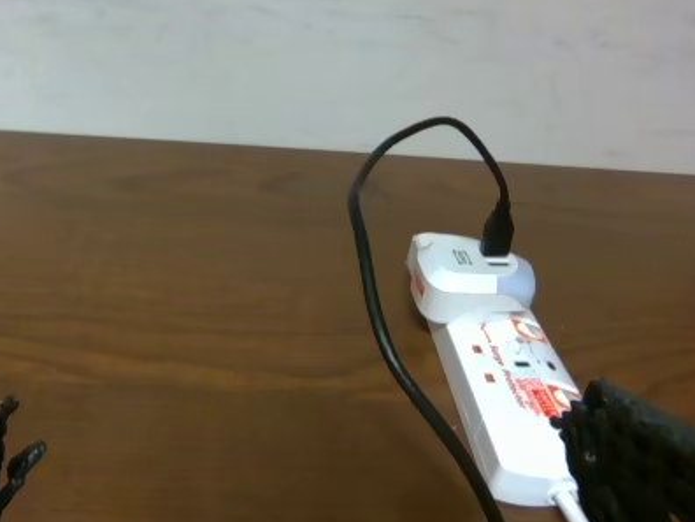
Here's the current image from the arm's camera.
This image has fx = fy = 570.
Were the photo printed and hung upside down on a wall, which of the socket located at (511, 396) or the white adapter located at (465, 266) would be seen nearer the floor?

the white adapter

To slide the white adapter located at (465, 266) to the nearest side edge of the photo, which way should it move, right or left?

right

